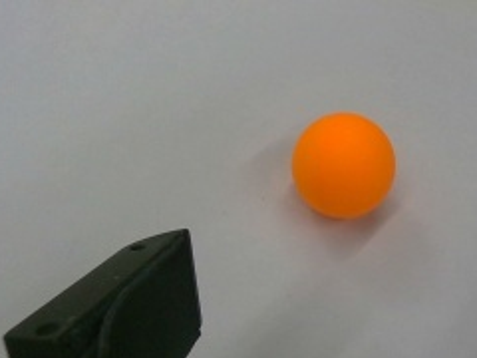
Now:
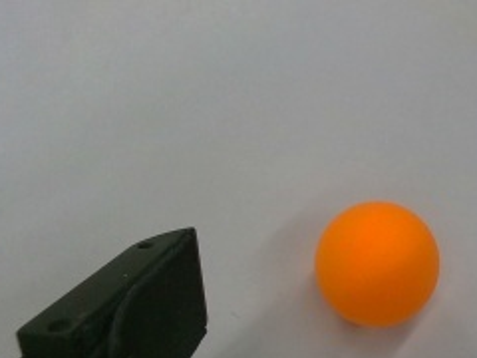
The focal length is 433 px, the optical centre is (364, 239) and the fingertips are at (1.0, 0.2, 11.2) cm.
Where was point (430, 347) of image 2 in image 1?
[393, 243]
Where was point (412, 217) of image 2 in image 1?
[372, 126]
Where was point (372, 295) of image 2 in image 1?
[338, 185]
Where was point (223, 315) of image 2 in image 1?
[216, 215]
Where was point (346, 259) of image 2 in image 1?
[316, 157]
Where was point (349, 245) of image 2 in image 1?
[319, 149]
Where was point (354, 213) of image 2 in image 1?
[323, 123]
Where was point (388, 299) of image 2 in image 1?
[352, 189]
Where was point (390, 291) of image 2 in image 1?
[353, 182]
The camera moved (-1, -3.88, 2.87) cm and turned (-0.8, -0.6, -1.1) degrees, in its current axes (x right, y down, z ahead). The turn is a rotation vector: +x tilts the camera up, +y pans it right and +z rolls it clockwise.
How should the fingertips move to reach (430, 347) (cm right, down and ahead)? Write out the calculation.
In image 1: (393, 243)
Lens distortion: small
Without the rotation = (393, 243) rotated by (0.8, 0.6, 1.1) degrees = (398, 238)
Parallax in y = 238 - 347 = -109 px
Pixels from centre = 238 - 239 = -1 px
Depth = (focal length * move down - pixels from centre * move ahead) / parallax = (433 * (-3.88) - (-1) * 2.87) / (-109) = (-1680.04 - (-2.87)) / (-109) = -1677.17 / (-109) = 15.4 cm
Right of the camera = (x - centre x) * depth / focal length = (430 - 364) * 15.4 / 433 = 2.3 cm
Down from the camera = (y - centre y) * depth / focal length = (347 - 239) * 15.4 / 433 = 3.8 cm
Offset = (right, down, depth) - fingertips = (2.3, 3.8, 15.4) - (1.0, 0.2, 11.2) = (1.3, 3.6, 4.2) cm
If I closed now, would that point be between the fingertips? no
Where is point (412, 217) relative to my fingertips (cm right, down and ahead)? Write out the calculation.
In image 1: (372, 126)
Lens distortion: small
Without the rotation = (372, 126) rotated by (0.8, 0.6, 1.1) degrees = (379, 120)
Parallax in y = 120 - 217 = -97 px
Pixels from centre = 120 - 239 = -119 px
Depth = (focal length * move down - pixels from centre * move ahead) / parallax = (433 * (-3.88) - (-119) * 2.87) / (-97) = (-1680.04 - (-341.53)) / (-97) = -1338.51 / (-97) = 13.8 cm
Right of the camera = (x - centre x) * depth / focal length = (412 - 364) * 13.8 / 433 = 1.5 cm
Down from the camera = (y - centre y) * depth / focal length = (217 - 239) * 13.8 / 433 = -0.7 cm
Offset = (right, down, depth) - fingertips = (1.5, -0.7, 13.8) - (1.0, 0.2, 11.2) = (0.5, -0.9, 2.6) cm
If I closed now, would that point be between the fingertips? no
